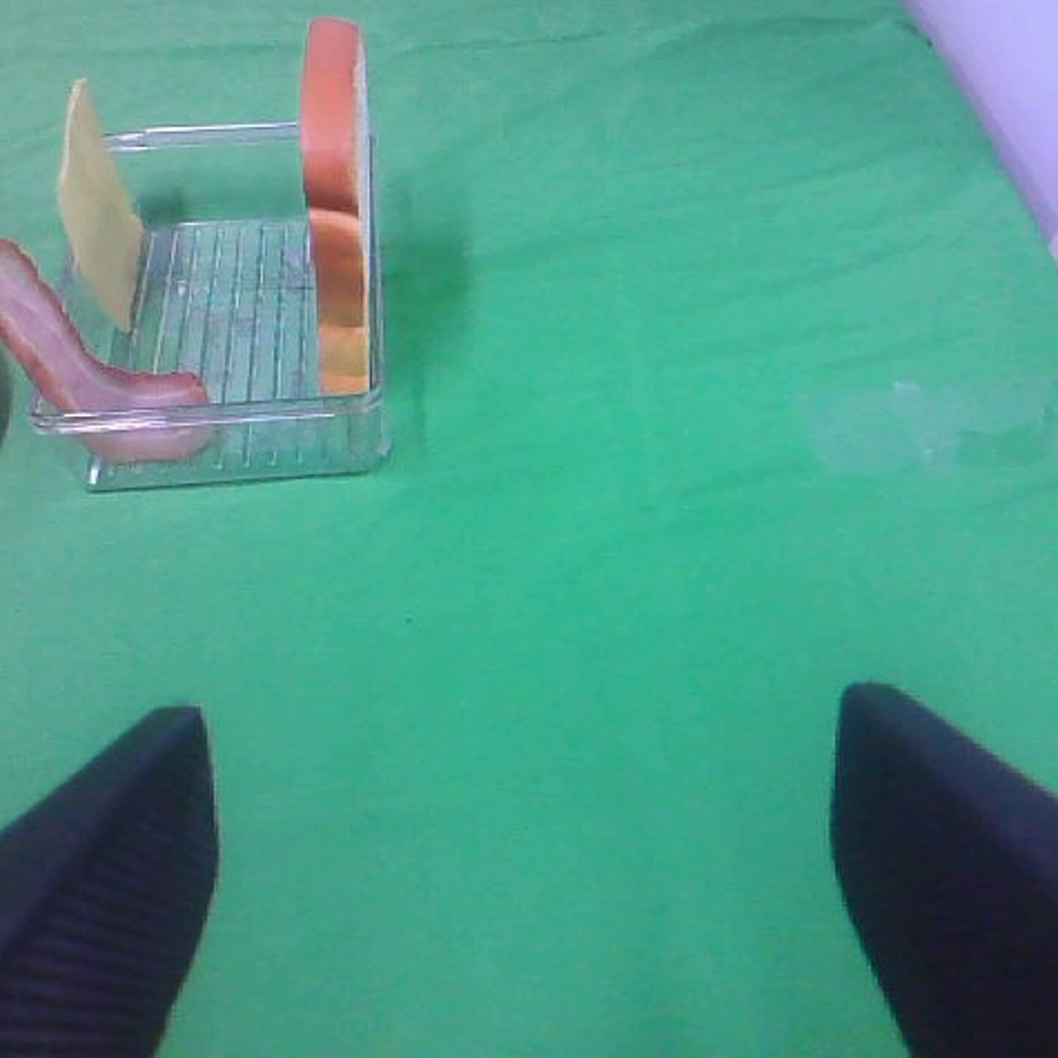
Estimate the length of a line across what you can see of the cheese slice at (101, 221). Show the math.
Actual span: about 9.4 cm
Edges: (67, 106), (131, 317)
Span in the image = sqrt((131 - 67)^2 + (317 - 106)^2) = 220 px
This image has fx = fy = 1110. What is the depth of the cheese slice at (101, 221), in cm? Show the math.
Distance from the camera = focal length * actual span / span in the image = 1110 * 9.4 / 220 = 47.4 cm
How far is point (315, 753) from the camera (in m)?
0.382
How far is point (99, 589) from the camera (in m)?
0.426
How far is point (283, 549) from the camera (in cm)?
43.8
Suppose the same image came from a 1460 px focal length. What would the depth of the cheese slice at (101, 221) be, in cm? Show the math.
Distance from the camera = focal length * actual span / span in the image = 1460 * 9.4 / 220 = 62.4 cm
